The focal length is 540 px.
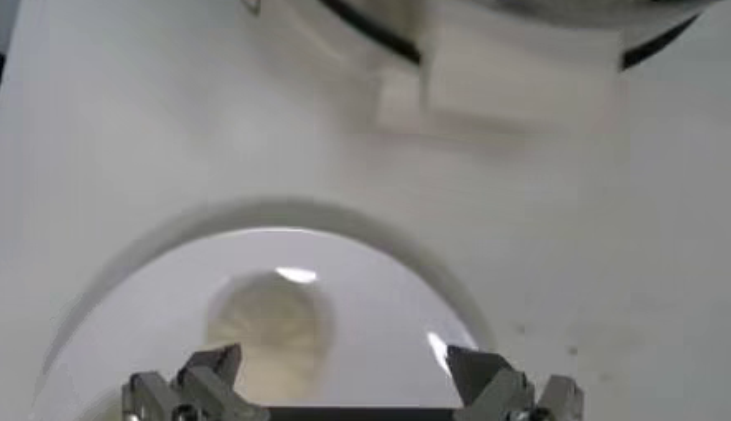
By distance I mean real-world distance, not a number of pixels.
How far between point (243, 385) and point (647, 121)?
0.384 meters

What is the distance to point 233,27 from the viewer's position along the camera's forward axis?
40.8 centimetres

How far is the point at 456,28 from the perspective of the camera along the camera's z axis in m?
0.215

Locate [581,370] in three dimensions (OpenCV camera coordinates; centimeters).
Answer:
(16.2, 12.1, 41.8)

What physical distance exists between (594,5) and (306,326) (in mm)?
259

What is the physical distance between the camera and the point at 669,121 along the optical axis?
0.470 metres

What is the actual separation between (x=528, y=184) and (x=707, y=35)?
21.7 centimetres

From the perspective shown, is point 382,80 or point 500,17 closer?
point 500,17

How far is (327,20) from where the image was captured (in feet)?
0.921

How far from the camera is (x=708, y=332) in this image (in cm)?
44.3

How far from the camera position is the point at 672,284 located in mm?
445

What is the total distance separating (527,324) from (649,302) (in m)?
0.103

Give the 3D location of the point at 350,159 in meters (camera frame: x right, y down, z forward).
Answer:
(-0.012, -0.038, 0.409)

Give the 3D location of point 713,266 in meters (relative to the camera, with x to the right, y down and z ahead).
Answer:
(0.278, 0.046, 0.454)

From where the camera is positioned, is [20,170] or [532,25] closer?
[532,25]

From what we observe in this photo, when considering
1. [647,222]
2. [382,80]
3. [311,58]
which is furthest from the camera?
[647,222]

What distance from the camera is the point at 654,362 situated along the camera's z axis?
1.412 ft

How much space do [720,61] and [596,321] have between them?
25.3cm

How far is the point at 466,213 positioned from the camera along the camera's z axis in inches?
16.55

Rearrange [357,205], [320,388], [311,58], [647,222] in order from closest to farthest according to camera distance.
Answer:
[311,58]
[320,388]
[357,205]
[647,222]

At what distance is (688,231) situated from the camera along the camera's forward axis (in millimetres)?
456

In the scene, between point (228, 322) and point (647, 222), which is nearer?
point (228, 322)

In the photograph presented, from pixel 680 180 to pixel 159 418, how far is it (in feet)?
1.488
